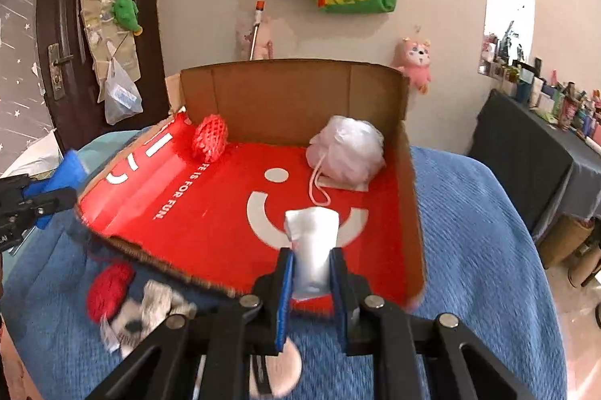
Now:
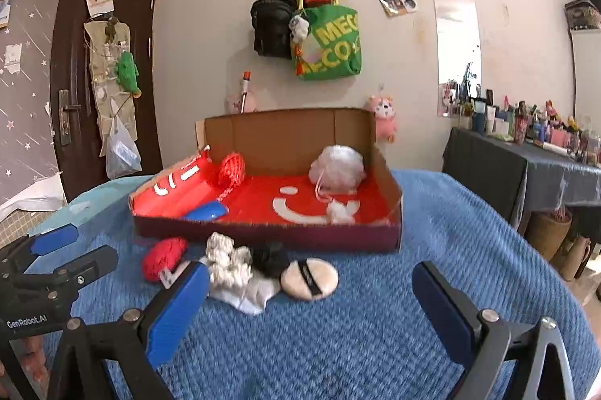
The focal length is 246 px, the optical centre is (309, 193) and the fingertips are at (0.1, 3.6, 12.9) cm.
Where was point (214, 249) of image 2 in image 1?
[148, 307]
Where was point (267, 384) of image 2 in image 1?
out of view
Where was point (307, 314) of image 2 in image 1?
out of view
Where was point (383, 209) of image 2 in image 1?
[396, 245]
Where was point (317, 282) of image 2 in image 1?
[271, 380]
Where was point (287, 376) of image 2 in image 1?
out of view
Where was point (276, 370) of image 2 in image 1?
out of view
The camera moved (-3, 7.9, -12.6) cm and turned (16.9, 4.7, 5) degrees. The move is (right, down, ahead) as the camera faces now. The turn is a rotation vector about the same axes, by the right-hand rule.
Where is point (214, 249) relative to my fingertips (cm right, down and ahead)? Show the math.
Match in image 1: (148, 307)
Lens distortion: too large to triangulate
Depth: about 22.4 cm
Right of the camera: about -9.3 cm
Down from the camera: about 5.5 cm
Offset = (right, down, depth) - fingertips = (-9.3, 5.5, 22.4) - (0.1, 3.6, 12.9) = (-9.4, 1.9, 9.5) cm
Between the fingers? no
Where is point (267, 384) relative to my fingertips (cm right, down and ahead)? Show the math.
Match in image 1: out of view, so can't triangulate
Depth: about 12.6 cm
Right of the camera: about -2.8 cm
Down from the camera: about 12.7 cm
Offset = (right, down, depth) - fingertips = (-2.8, 12.7, 12.6) - (0.1, 3.6, 12.9) = (-2.9, 9.1, -0.3) cm
Between the fingers? no
